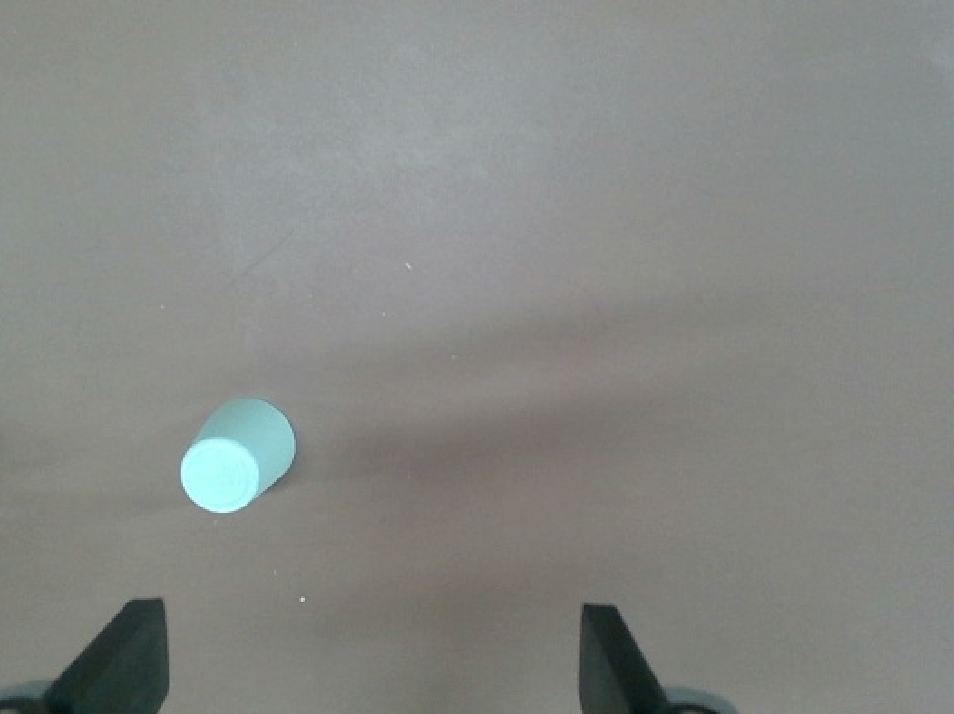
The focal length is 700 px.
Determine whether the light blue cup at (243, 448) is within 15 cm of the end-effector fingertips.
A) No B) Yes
A

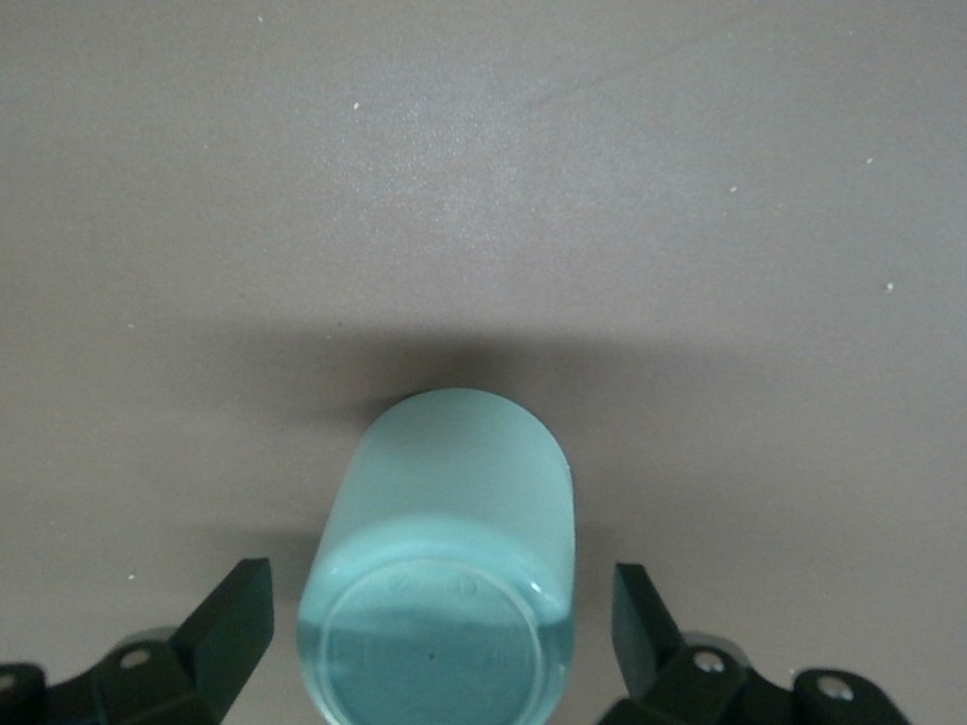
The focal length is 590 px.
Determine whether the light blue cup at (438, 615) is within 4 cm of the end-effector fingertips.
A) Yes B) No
B

